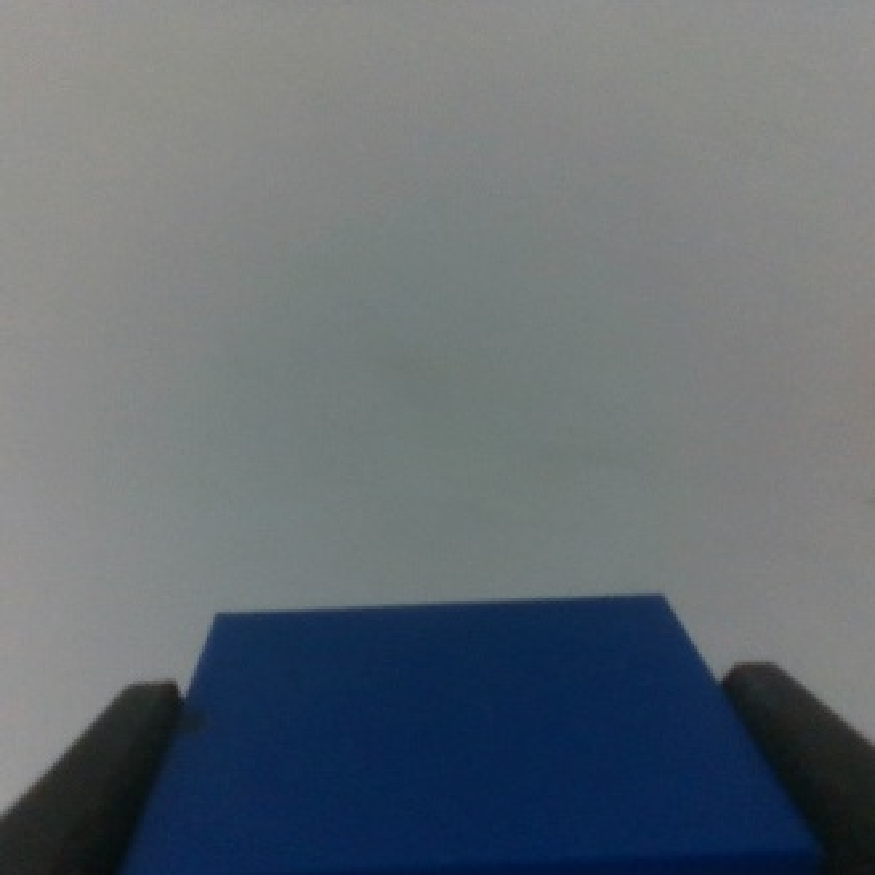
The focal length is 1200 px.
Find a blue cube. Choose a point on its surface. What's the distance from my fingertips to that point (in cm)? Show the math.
Where the fingertips would meet: at (476, 760), depth ≈ 11.9 cm
Blue cube: at (464, 772), depth ≈ 9.7 cm
Ahead = object depth − fingertip depth = 9.7 − 11.9 = -2.2 cm
Right of the fingertips ≈ -0.2 cm
Down from the fingertips ≈ -0.4 cm
Straight-line distance = √(ahead² + right² + down²) = √((-2.2)² + (-0.2)² + (-0.4)²) = 2.2 cm
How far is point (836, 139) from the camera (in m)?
0.258
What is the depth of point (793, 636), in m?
0.282
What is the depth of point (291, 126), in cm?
24.8
